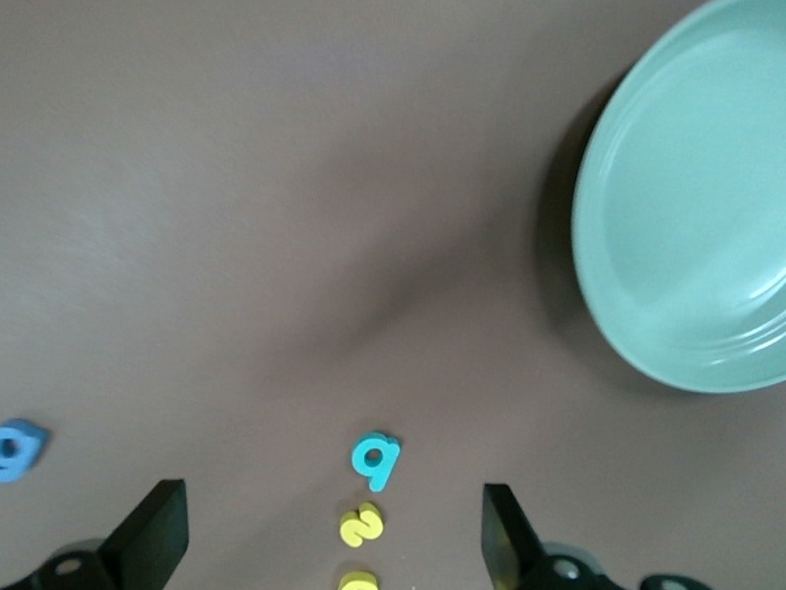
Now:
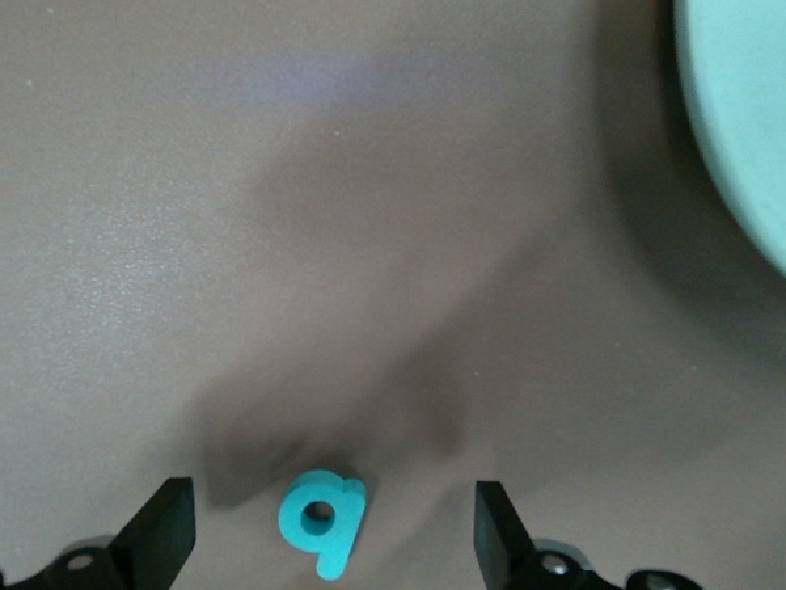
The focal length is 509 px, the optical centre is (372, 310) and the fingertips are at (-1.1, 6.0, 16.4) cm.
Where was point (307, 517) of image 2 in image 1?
[367, 457]
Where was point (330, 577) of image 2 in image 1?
[376, 490]
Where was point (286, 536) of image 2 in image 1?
[354, 466]
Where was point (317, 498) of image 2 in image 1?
[374, 447]
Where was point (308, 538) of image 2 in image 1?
[366, 468]
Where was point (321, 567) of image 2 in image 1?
[372, 484]
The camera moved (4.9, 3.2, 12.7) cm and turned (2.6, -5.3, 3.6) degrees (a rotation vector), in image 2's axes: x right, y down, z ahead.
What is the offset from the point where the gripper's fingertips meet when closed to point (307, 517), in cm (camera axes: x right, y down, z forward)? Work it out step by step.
Same point in image 1: (367, 457)
Lens distortion: small
Without the rotation = (367, 457) rotated by (-2.6, 5.3, -3.6) degrees = (425, 482)
Shift in x = 425 − 307 = 118 px
Pixels from centre = 425 − 372 = 53 px
Depth = (focal length × move right − pixels from centre × move ahead) ÷ shift = (509 × 4.9 − 53 × 12.7) ÷ 118 = (2494.1 − 673.1) ÷ 118 = 1821 ÷ 118 = 15.4 cm
Right of the camera = (x − centre x) × depth ÷ focal length = (307 − 372) × 15.4 ÷ 509 = -2.0 cm
Down from the camera = (y − centre y) × depth ÷ focal length = (517 − 310) × 15.4 ÷ 509 = 6.3 cm
Offset = (right, down, depth) − fingertips = (-2.0, 6.3, 15.4) − (-1.1, 6.0, 16.4) = (-0.9, 0.3, -1.0) cm
Would closing now pinch that exact spot? yes
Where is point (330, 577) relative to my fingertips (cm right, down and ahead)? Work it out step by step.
Same point in image 1: (376, 490)
Lens distortion: small
Without the rotation = (376, 490) rotated by (-2.6, 5.3, -3.6) degrees = (436, 516)
Shift in x = 436 − 330 = 106 px
Pixels from centre = 436 − 372 = 64 px
Depth = (focal length × move right − pixels from centre × move ahead) ÷ shift = (509 × 4.9 − 64 × 12.7) ÷ 106 = (2494.1 − 812.8) ÷ 106 = 1681.3 ÷ 106 = 15.9 cm
Right of the camera = (x − centre x) × depth ÷ focal length = (330 − 372) × 15.9 ÷ 509 = -1.3 cm
Down from the camera = (y − centre y) × depth ÷ focal length = (577 − 310) × 15.9 ÷ 509 = 8.3 cm
Offset = (right, down, depth) − fingertips = (-1.3, 8.3, 15.9) − (-1.1, 6.0, 16.4) = (-0.2, 2.3, -0.5) cm
Would closing now pinch that exact spot? no
